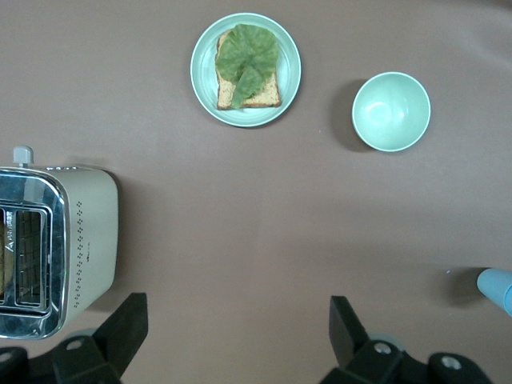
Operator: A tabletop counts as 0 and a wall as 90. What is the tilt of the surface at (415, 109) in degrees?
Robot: 56°
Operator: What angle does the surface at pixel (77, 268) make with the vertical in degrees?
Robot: 0°
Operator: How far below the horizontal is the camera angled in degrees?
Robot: 85°
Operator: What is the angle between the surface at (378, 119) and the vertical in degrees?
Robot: 88°
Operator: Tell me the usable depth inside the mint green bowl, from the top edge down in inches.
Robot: 1.6 inches
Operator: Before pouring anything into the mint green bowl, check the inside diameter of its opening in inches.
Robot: 4.9 inches
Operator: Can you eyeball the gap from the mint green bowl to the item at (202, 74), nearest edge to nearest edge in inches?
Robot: 4.0 inches
